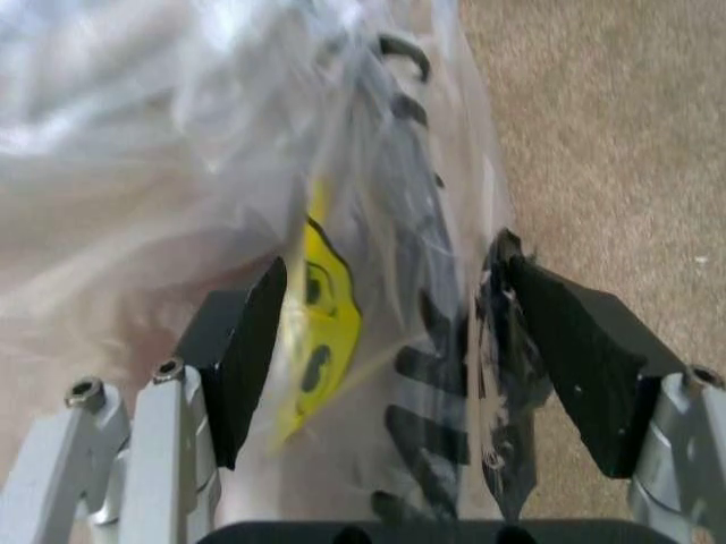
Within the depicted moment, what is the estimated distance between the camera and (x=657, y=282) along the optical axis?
31.2cm

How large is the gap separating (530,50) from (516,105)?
46 millimetres

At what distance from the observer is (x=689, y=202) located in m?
0.315

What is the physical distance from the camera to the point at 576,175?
1.115 ft

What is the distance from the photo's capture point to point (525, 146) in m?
0.354

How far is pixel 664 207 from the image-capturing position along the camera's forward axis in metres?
0.319

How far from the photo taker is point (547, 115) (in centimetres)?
35.3

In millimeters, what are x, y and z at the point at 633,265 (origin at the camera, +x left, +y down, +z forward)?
(-240, -7, 318)

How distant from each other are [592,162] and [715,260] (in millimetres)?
111

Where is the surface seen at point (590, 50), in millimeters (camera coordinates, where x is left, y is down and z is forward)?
(-224, -164, 351)

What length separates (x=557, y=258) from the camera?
13.11 inches

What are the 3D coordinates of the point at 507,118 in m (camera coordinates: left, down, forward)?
(-0.147, -0.117, 0.361)

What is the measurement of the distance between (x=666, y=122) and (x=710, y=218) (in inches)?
2.86

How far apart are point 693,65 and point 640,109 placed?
0.052 m

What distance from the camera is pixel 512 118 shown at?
361mm

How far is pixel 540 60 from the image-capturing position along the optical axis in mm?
361

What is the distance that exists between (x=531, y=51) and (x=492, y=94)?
4.9 centimetres

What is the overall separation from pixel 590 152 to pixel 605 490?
8.72 inches
